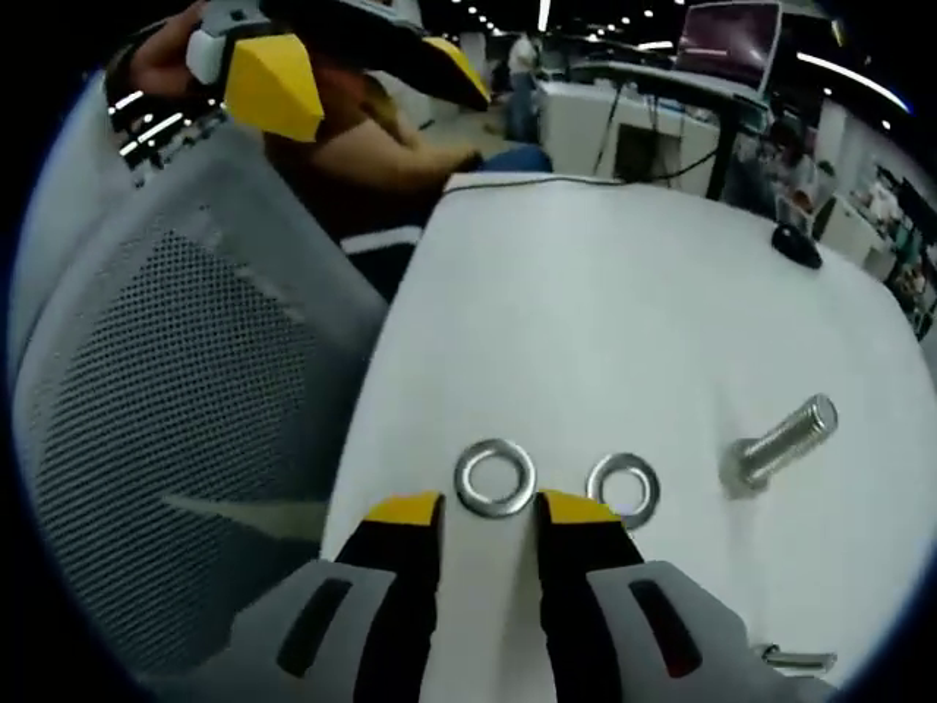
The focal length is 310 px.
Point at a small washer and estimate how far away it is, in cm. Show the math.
Position in the image: (483, 450)
Opposite edges: (454, 478), (535, 478)
Size in the image = 535 − 454 = 81 px
Physical size ≈ 3.5 cm
Depth = focal length × physical size ÷ size in the image = 310 × 3.5 ÷ 81 = 13.4 cm
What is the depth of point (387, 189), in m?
0.46
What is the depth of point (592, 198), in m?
0.28
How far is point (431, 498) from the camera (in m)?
0.10
